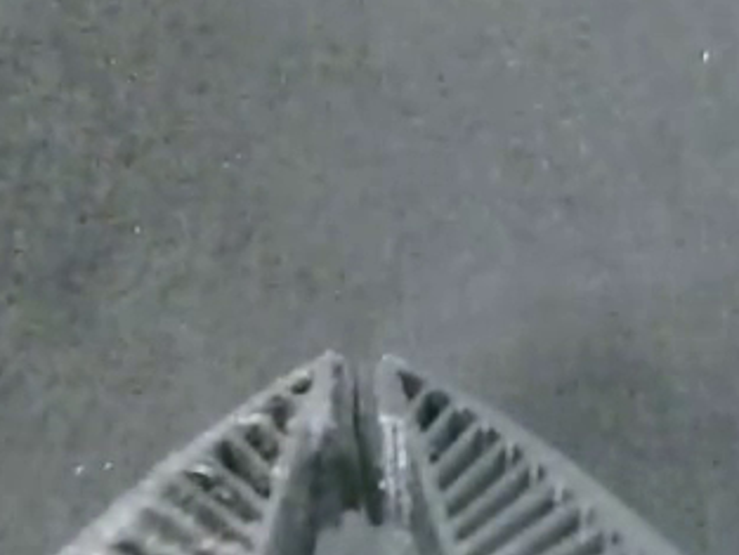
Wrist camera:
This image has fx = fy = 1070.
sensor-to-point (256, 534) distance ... 10 cm.
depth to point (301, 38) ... 21 cm.
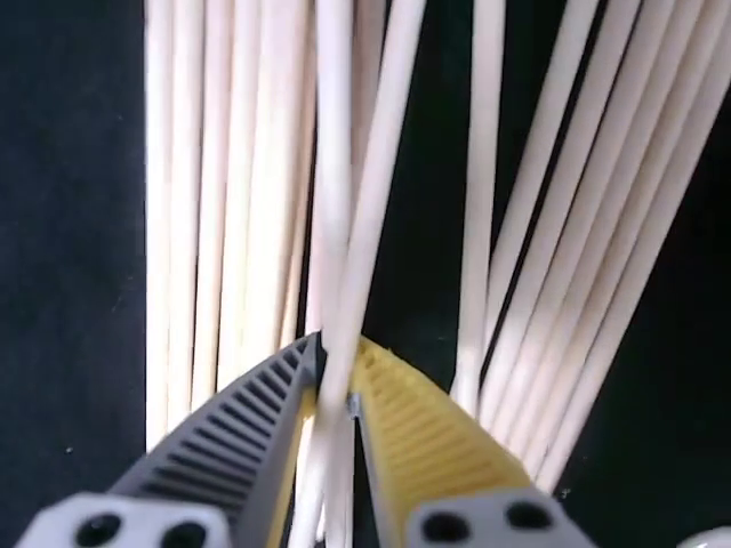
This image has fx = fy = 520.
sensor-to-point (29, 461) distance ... 15 cm.
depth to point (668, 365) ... 13 cm.
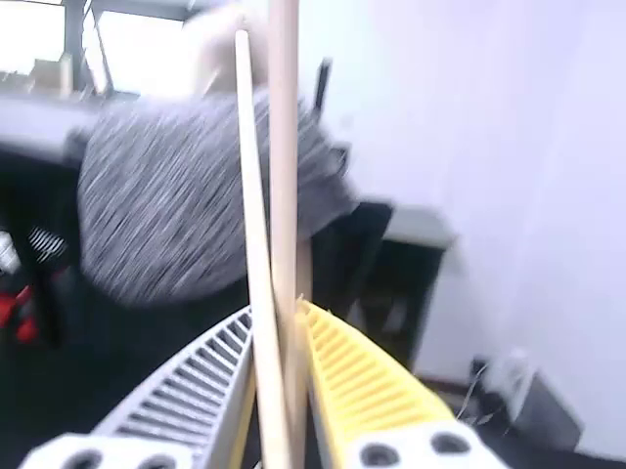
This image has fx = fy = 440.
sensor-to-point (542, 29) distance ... 135 cm.
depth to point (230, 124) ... 34 cm.
